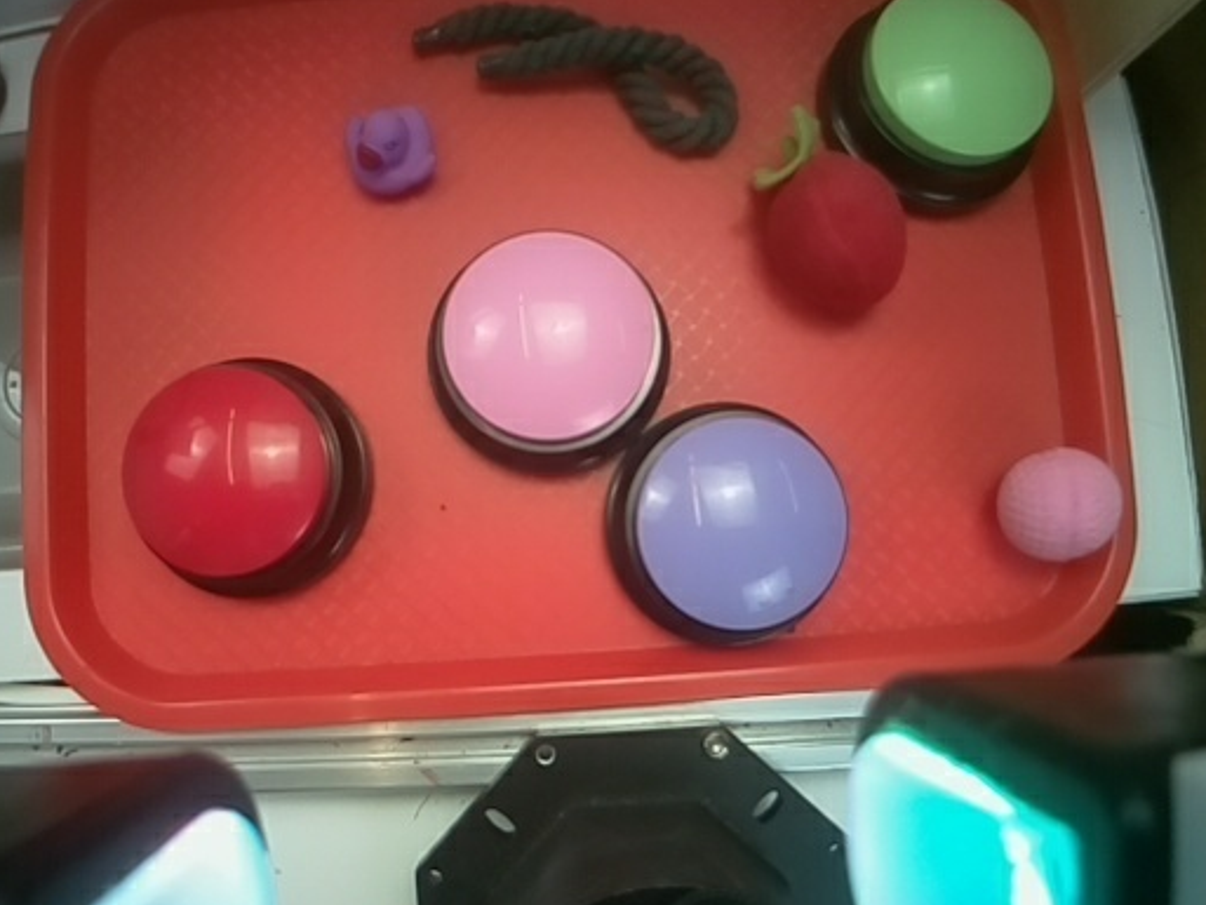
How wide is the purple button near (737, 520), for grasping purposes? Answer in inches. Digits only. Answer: 3.2
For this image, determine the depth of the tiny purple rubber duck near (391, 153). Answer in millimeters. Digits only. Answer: 279
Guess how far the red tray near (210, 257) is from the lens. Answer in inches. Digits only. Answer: 11.4
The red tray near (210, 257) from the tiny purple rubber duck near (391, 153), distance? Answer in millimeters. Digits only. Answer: 80
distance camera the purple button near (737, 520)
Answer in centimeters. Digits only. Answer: 26.0
